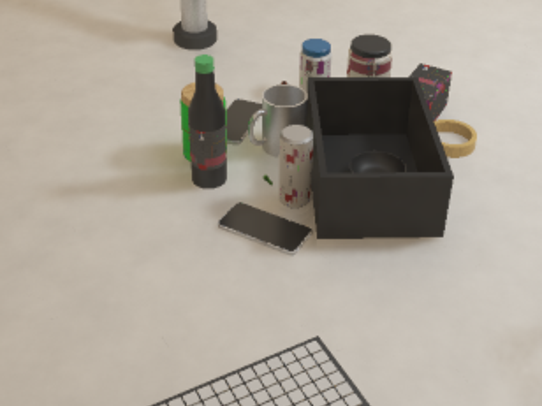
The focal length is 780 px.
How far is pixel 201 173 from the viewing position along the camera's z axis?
130.6cm

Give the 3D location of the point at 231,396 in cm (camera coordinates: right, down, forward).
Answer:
(-4.8, 23.4, 97.5)

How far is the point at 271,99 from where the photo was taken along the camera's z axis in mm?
1401

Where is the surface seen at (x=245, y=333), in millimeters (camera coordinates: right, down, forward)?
(-34, 175, 1076)

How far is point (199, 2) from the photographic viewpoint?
1670mm

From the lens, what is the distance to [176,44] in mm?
1726

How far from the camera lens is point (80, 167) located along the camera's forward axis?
136.9cm

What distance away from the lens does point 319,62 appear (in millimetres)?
1486

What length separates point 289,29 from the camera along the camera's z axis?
5.930 ft

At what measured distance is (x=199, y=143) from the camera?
4.161ft

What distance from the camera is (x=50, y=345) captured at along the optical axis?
105.9cm

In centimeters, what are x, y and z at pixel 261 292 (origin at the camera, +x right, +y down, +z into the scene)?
(-1.3, 12.7, 113.5)
